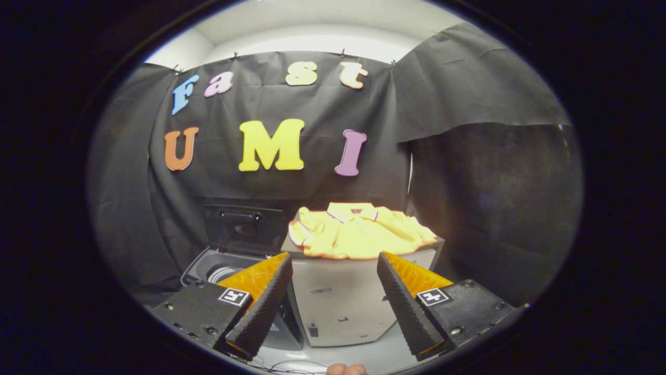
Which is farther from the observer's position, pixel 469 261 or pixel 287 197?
pixel 287 197

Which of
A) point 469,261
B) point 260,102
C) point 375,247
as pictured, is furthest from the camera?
point 260,102

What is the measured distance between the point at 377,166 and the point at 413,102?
50.2cm

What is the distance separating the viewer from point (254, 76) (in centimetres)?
71.1

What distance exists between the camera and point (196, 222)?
0.825 metres

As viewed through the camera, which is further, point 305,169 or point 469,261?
point 305,169

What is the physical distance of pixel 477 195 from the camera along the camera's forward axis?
494 millimetres

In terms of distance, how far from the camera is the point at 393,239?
370mm

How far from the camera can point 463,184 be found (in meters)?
0.571

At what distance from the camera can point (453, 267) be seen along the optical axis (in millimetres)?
597

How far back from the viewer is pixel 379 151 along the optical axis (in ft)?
3.240

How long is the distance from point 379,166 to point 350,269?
809 millimetres

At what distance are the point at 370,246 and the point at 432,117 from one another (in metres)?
0.717

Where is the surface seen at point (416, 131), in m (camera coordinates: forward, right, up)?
(0.776, 0.419, 0.380)

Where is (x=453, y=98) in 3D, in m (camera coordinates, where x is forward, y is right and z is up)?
(0.460, 0.474, 0.449)

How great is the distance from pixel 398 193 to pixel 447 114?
61.2 cm

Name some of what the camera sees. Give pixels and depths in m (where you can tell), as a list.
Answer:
- washing machine (216, 270): 0.539 m
- black cloth wall (130, 208)
- person (346, 369)
- pale box-like cabinet (343, 308): 0.360 m

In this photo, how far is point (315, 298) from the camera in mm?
344
